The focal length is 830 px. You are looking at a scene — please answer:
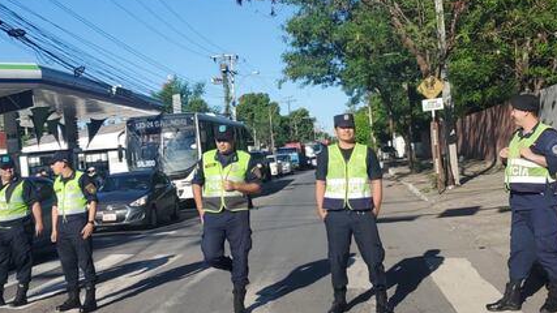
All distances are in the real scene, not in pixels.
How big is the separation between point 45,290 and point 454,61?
27.2 m

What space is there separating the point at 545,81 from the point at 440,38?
17251mm

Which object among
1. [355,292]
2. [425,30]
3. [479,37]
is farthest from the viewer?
[479,37]

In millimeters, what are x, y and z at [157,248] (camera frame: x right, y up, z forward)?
(-2129, -1615, 14479)

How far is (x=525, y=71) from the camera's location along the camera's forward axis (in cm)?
3685

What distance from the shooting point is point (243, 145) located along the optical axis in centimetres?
3406

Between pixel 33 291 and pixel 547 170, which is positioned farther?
pixel 33 291

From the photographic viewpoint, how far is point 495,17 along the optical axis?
31.6 meters

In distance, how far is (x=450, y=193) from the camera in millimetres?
22575

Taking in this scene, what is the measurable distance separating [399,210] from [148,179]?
6.07 meters

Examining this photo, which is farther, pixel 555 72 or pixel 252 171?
pixel 555 72

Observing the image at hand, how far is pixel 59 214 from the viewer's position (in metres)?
8.56

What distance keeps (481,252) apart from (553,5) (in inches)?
1029

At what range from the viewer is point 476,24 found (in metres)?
27.6

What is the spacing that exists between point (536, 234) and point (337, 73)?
98.1 ft

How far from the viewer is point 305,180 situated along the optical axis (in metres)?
42.0

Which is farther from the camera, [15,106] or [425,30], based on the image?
[15,106]

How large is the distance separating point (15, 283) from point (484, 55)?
29599 mm

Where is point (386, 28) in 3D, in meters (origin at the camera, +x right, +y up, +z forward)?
(3.73, 4.46, 29.29)

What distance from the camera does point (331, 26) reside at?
33709 mm

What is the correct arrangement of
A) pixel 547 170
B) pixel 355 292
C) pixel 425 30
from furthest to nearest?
pixel 425 30, pixel 355 292, pixel 547 170

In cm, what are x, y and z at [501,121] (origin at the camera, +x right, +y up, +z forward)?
(866, 135, 3327)

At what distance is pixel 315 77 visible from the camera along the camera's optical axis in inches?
1475
